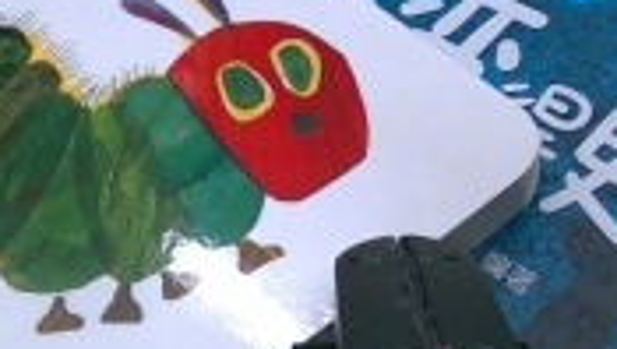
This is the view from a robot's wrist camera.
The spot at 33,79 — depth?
136 mm from the camera.
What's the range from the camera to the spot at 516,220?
It's about 117 mm away.
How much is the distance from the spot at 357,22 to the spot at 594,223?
50 mm
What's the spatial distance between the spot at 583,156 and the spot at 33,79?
I'd say 94 mm.
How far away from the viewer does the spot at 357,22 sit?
The camera is 129 mm from the spot at 357,22.
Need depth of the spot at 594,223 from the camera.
Around 116 mm.
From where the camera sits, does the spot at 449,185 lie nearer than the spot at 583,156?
Yes
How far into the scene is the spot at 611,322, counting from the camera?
The camera is 106 mm from the spot at 611,322.
